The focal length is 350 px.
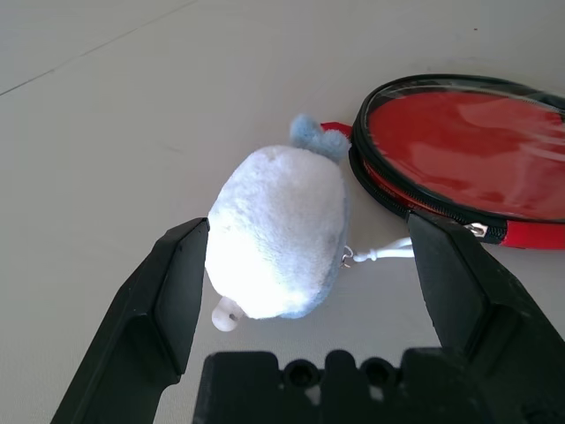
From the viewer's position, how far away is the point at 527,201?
229 mm

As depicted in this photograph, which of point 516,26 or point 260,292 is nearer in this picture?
point 260,292

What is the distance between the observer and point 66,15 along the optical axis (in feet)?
1.53

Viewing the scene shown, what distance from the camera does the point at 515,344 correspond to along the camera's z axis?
72 mm

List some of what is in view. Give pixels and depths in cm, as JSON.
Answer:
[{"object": "small plush", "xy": [278, 230], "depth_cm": 16.1}]

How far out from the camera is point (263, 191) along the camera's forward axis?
0.552 feet

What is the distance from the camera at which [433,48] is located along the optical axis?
16.52 inches

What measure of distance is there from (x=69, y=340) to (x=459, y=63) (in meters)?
0.45

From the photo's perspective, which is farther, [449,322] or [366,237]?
[366,237]

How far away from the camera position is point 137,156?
0.28 m

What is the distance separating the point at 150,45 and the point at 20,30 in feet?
0.57

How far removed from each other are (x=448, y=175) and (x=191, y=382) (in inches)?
8.25

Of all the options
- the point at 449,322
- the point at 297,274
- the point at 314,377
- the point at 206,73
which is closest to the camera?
the point at 314,377

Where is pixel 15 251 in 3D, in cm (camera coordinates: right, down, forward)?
(-16.8, 2.3, 21.7)

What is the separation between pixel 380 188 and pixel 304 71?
0.20 metres

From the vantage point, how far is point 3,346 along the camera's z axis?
179mm

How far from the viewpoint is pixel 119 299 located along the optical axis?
80 millimetres

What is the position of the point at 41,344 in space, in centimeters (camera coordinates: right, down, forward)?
(-12.6, 6.7, 18.0)
